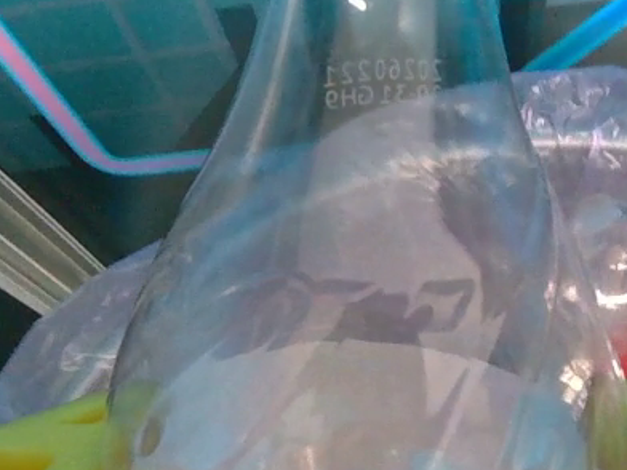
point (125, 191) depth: 16in
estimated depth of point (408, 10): 3in
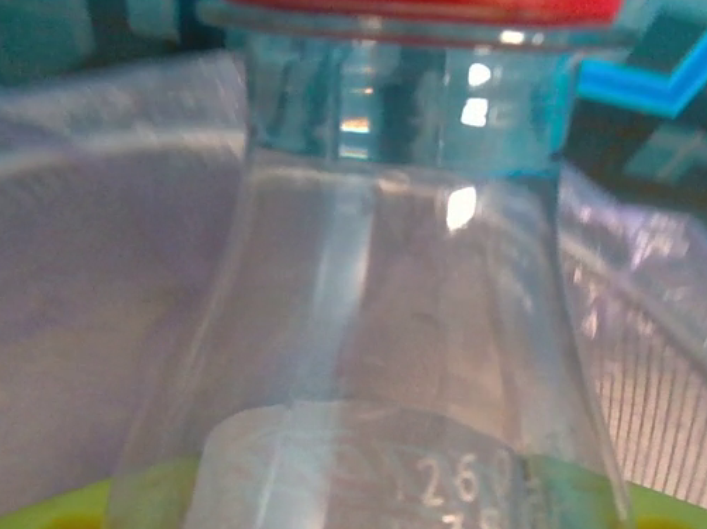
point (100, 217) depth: 5in
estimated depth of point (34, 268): 5in
